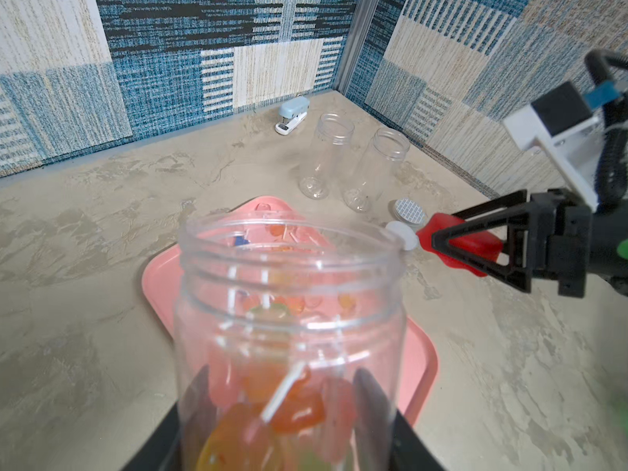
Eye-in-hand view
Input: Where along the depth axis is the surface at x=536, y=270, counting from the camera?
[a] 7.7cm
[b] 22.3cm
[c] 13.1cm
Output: b
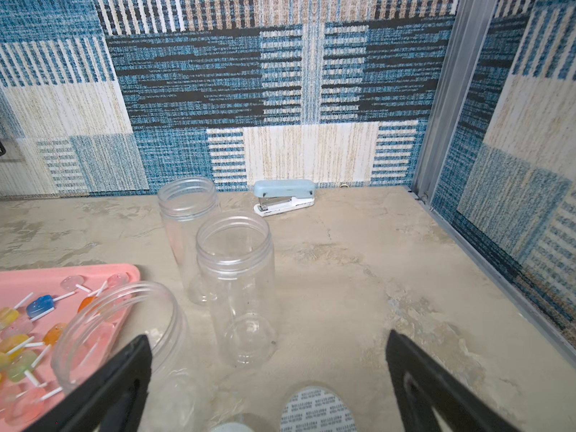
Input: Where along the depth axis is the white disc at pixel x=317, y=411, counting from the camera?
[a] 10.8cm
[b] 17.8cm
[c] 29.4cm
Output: b
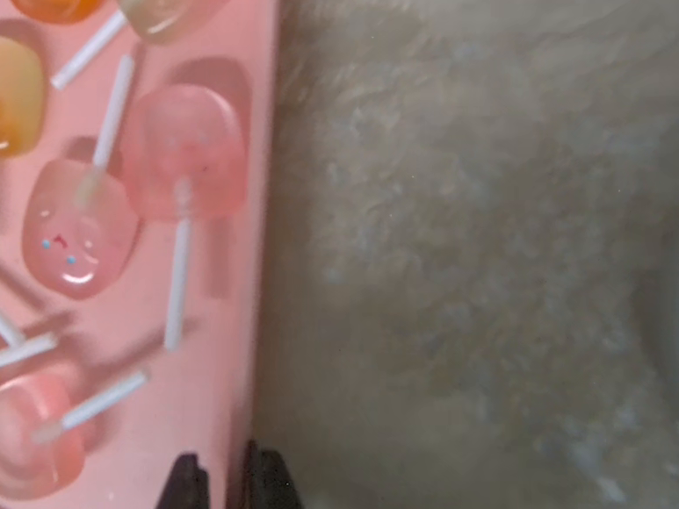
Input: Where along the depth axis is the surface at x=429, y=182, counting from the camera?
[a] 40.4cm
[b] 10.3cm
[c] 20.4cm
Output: b
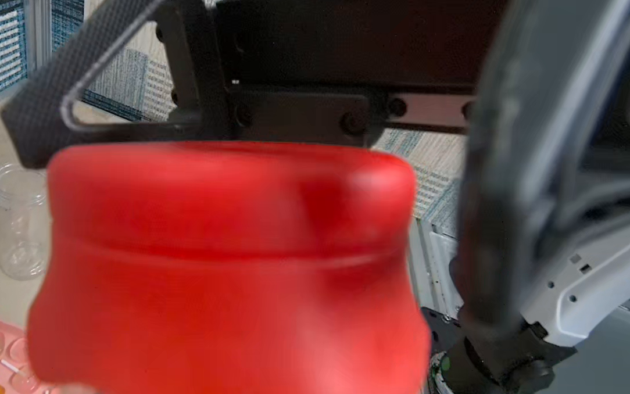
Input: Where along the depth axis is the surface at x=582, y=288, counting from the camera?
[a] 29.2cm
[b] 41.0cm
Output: b
